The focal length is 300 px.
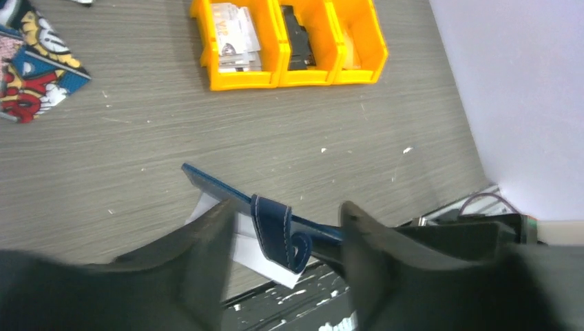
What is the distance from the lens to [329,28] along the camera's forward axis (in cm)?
54.6

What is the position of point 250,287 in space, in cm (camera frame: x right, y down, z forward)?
(-6.5, 18.6, 46.1)

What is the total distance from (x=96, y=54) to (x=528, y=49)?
0.896m

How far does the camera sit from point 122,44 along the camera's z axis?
1.448 feet

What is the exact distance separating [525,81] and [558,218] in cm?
34.4

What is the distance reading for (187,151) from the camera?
0.456 m

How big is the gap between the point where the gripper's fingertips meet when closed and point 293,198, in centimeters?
37.8

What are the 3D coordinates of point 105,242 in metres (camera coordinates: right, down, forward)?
(-0.243, 0.098, 0.385)

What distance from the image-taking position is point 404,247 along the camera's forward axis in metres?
0.088

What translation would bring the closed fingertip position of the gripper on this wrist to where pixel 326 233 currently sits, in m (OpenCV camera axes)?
(0.024, 0.022, 0.032)

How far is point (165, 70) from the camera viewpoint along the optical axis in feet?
1.521

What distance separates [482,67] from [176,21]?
2.512 ft

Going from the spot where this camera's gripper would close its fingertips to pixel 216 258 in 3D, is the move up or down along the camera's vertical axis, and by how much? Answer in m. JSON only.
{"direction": "down", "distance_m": 0.021}

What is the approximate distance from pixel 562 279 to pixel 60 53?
52.0 cm

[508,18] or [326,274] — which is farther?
[508,18]

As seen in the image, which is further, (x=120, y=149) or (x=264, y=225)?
(x=120, y=149)

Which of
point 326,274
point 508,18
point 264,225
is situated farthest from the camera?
point 508,18

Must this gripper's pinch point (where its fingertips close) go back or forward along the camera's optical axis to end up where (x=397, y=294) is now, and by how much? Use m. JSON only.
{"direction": "back", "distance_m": 0.069}

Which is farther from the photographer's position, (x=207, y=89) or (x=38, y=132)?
(x=207, y=89)

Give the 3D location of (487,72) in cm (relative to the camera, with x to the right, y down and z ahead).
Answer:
(52.0, -25.2, 78.4)

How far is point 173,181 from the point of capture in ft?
1.437

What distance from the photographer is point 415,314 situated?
0.069 m

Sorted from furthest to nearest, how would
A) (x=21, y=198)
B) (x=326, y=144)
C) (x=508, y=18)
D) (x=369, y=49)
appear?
(x=508, y=18)
(x=369, y=49)
(x=326, y=144)
(x=21, y=198)

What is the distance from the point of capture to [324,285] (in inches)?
20.44

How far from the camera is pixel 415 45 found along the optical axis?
78.1 cm

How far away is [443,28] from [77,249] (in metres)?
0.996

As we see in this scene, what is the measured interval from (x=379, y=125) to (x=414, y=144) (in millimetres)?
115
